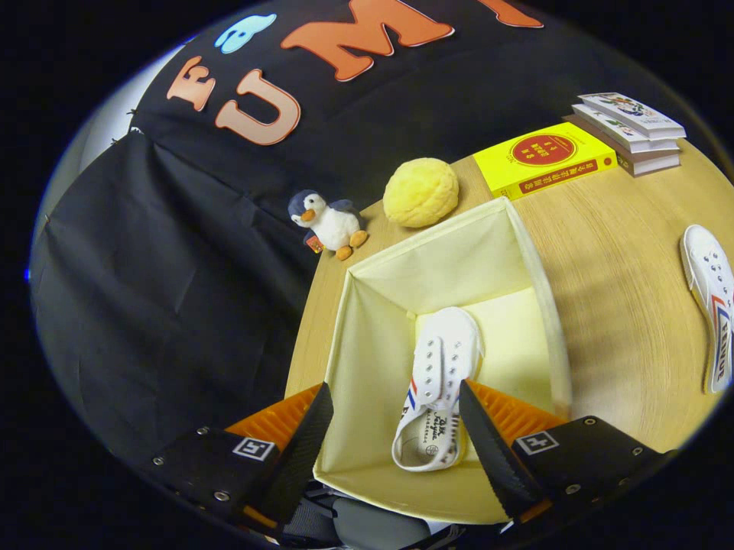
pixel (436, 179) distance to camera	41.9 cm.
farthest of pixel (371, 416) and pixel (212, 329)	Pixel (212, 329).
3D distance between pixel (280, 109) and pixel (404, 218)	63.6 cm.
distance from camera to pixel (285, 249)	113.0 cm.
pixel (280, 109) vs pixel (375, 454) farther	Pixel (280, 109).
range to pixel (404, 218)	47.5 cm.
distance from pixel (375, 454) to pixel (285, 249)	106.2 cm.
